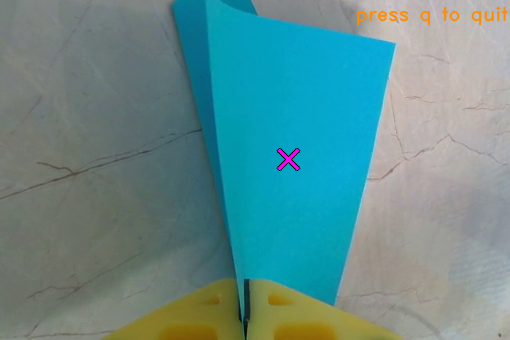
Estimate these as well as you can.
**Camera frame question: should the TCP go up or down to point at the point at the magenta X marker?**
Up

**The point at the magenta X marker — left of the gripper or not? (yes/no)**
No

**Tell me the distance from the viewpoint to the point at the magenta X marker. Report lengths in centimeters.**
~12.4 cm

